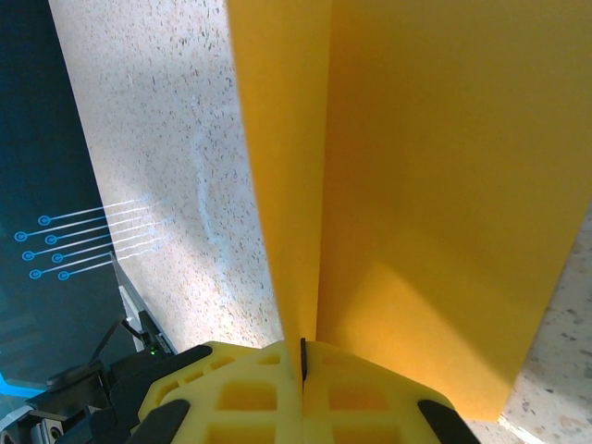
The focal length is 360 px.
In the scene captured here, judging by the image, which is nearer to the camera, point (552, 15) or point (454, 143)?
point (552, 15)

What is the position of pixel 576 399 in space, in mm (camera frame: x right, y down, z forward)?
(61, 38, 78)

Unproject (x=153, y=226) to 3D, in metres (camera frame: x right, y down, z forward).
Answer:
(-0.140, 0.000, 0.351)

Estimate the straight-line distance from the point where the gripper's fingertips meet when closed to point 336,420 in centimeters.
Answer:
3.7

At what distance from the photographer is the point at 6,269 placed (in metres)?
0.609

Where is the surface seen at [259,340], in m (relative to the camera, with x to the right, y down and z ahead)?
(-0.022, 0.068, 0.213)

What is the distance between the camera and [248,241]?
0.618ft

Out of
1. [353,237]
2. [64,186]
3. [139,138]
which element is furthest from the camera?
[64,186]

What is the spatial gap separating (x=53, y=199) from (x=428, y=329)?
68.6 cm

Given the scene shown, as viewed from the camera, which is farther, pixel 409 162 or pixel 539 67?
pixel 409 162

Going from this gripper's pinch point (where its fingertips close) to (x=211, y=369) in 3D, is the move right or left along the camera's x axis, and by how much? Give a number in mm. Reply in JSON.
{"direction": "left", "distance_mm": 35}

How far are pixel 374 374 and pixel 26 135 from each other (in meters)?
0.684

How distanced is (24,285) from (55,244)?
87mm

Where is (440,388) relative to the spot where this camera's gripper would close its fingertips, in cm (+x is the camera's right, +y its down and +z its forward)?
(4.2, 1.5, 1.5)

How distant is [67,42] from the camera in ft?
1.526

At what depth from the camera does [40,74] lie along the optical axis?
21.53 inches

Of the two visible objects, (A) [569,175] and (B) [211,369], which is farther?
(B) [211,369]

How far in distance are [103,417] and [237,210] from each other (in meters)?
0.105

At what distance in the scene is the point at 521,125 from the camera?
72mm

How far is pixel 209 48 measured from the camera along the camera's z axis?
0.166 meters

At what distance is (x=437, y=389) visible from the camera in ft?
0.358

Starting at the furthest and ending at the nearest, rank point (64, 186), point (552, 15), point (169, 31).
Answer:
point (64, 186)
point (169, 31)
point (552, 15)

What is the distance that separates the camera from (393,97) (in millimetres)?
94

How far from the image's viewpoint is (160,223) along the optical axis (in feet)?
1.065

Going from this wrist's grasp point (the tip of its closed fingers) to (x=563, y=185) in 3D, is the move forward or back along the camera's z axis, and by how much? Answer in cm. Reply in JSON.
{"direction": "back", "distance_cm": 2.4}

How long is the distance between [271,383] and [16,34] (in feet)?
2.217

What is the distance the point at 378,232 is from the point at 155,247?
0.309m
